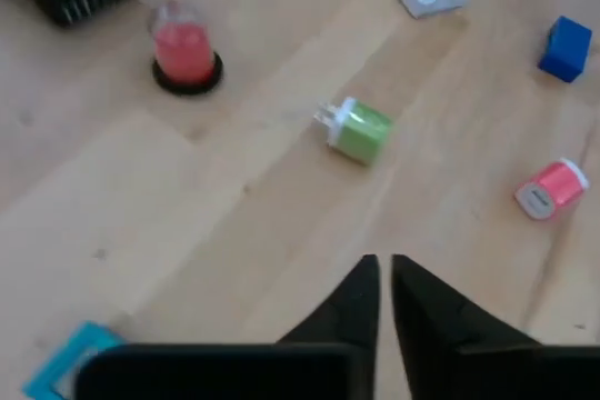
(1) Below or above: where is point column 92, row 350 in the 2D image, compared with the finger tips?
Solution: below
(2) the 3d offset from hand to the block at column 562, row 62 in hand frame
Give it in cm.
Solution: 17.7 centimetres to the right, 6.6 centimetres up and 24.2 centimetres forward
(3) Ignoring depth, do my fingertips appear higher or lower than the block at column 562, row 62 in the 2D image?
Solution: lower
